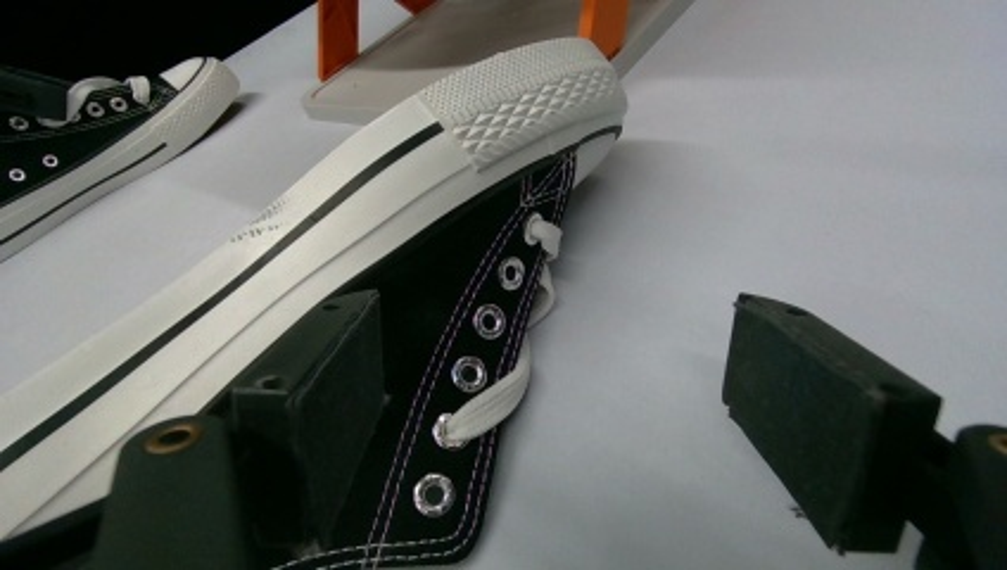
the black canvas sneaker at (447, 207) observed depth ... 13.5 centimetres
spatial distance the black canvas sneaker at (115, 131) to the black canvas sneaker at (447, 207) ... 39.3 centimetres
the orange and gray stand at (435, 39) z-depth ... 38.1 centimetres
